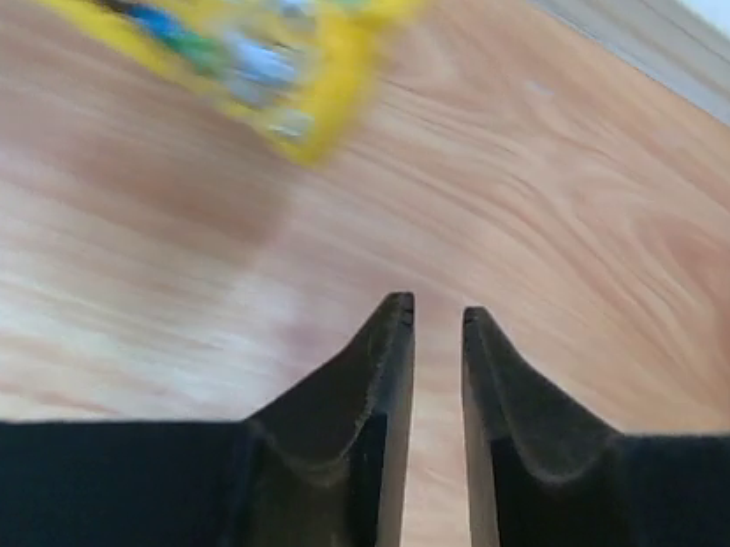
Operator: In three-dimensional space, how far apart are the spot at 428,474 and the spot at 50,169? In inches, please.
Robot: 6.1 inches
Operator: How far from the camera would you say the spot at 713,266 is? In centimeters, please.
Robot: 28.2 centimeters
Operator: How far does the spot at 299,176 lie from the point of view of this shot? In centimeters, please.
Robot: 20.4 centimeters
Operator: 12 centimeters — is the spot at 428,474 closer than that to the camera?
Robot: nope
